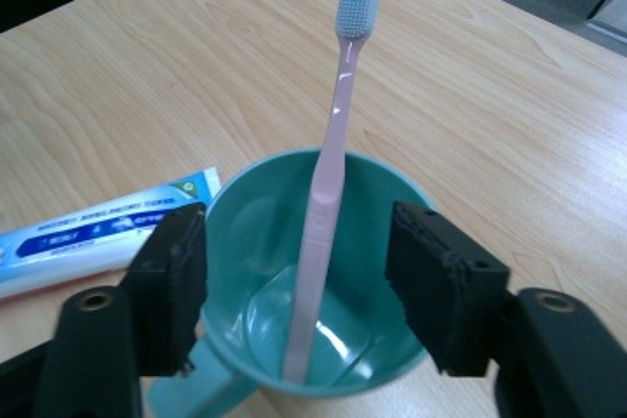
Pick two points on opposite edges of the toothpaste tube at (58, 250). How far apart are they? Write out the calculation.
Real size ~ 3.6 cm
Endpoints: (50, 222), (67, 280)
Size in pixels = sqrt((67 - 50)**2 + (280 - 222)**2) = 60 px
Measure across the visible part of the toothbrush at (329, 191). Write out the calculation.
Real size ~ 1.2 cm
Endpoints: (311, 188), (342, 193)
Size in pixels = sqrt((342 - 311)**2 + (193 - 188)**2) = 31 px
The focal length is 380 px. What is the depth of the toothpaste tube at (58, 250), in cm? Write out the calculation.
Distance from the camera = focal length * real size / size in pixels = 380 * 3.6 / 60 = 22.8 cm
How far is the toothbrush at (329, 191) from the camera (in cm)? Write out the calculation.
Distance from the camera = focal length * real size / size in pixels = 380 * 1.2 / 31 = 14.7 cm
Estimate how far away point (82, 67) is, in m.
0.34
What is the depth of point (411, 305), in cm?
9.0
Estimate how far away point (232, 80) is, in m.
0.31
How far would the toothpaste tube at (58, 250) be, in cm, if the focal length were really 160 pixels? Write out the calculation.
Distance from the camera = focal length * real size / size in pixels = 160 * 3.6 / 60 = 9.6 cm
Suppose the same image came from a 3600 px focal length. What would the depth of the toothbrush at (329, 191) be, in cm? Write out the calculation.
Distance from the camera = focal length * real size / size in pixels = 3600 * 1.2 / 31 = 139.4 cm
